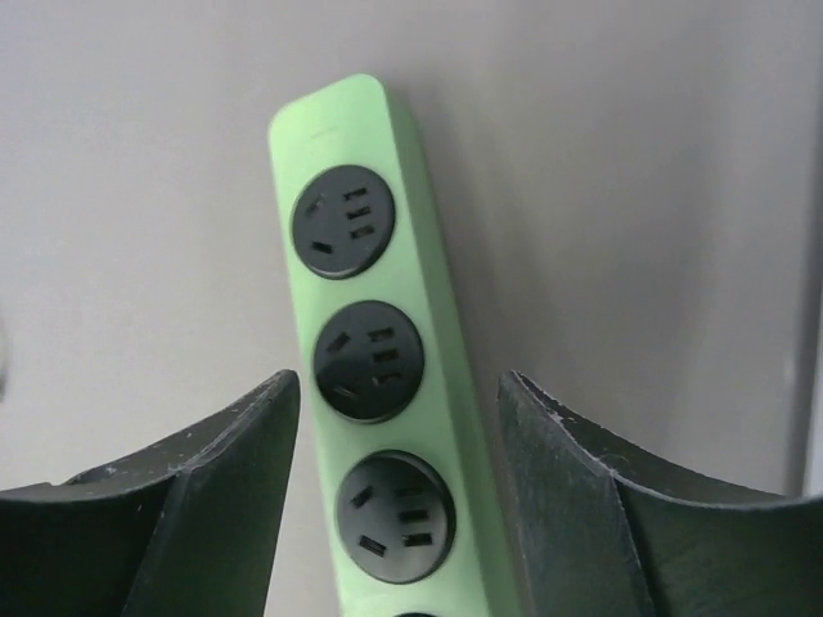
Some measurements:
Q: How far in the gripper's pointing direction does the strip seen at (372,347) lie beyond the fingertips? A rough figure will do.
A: ~8mm
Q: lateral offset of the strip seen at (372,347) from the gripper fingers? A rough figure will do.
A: left by 8mm
